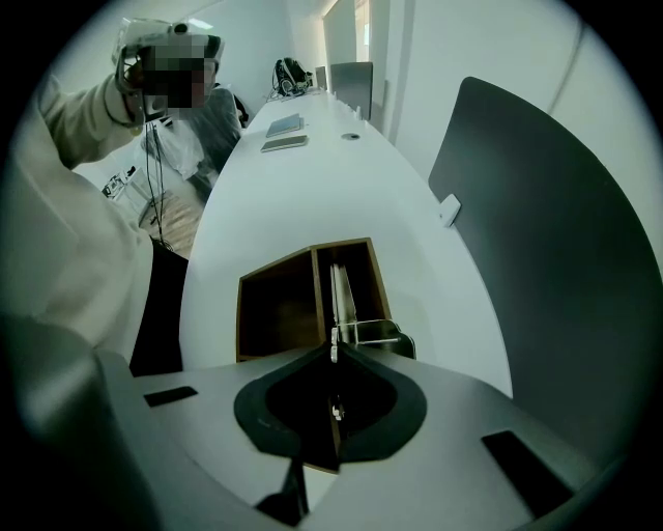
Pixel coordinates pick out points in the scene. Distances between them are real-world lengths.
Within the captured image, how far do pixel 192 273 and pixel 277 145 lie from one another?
0.488 meters

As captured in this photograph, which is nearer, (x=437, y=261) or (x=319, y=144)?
(x=437, y=261)

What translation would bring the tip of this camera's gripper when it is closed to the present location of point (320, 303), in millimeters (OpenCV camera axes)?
(-4, -21, 22)

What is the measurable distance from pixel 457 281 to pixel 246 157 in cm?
73.1

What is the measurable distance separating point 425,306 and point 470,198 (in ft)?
0.654

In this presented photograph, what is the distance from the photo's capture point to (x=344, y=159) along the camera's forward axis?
0.396m

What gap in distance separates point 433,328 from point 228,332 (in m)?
0.332

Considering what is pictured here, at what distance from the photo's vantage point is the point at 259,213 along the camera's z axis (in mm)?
329

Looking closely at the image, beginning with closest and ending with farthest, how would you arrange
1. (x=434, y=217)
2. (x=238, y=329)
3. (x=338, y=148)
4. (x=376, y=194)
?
1. (x=238, y=329)
2. (x=434, y=217)
3. (x=376, y=194)
4. (x=338, y=148)

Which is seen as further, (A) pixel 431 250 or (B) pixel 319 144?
(B) pixel 319 144

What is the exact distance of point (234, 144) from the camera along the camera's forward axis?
1.921 ft

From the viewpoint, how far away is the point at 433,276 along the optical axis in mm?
239

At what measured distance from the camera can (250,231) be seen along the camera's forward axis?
1.013 feet

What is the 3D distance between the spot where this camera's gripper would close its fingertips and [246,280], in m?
0.136

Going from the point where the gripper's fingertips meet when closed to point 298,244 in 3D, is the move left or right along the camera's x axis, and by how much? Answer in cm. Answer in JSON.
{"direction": "left", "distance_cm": 5.8}

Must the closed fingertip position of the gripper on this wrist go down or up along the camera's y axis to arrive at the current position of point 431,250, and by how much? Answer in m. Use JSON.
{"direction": "up", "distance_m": 0.080}

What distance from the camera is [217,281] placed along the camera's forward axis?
0.266 metres

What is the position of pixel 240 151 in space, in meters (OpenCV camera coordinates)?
(-0.377, -0.460, 0.499)

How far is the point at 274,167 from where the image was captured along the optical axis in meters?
0.408

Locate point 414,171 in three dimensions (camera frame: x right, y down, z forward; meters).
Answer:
(0.219, -0.253, 0.359)

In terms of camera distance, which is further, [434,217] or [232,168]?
[232,168]

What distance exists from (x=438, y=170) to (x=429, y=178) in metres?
0.037

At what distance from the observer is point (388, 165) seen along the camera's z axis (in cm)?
37.3

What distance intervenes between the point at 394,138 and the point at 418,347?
2.369ft

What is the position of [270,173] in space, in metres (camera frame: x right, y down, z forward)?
(-0.181, -0.262, 0.395)

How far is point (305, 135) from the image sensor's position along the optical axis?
47.5cm

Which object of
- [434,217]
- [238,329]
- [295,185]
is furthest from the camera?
[295,185]
